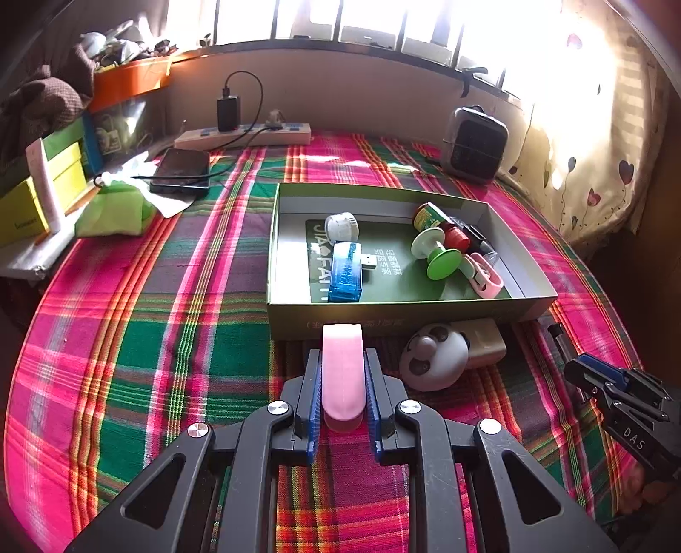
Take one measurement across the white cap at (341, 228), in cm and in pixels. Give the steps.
Physical size ≈ 2.7 cm
Opposite edges: (325, 230), (358, 226)
Size in pixels = √((358 - 325)² + (230 - 226)²) = 33 px
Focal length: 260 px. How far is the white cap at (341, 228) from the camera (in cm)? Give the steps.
Distance from the camera = focal length · physical size / size in pixels = 260 · 2.7 / 33 = 21.3 cm
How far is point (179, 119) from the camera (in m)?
0.44
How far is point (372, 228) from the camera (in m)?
0.25
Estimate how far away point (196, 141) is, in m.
0.35
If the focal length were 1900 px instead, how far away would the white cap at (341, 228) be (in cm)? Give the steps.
Distance from the camera = focal length · physical size / size in pixels = 1900 · 2.7 / 33 = 155.5 cm
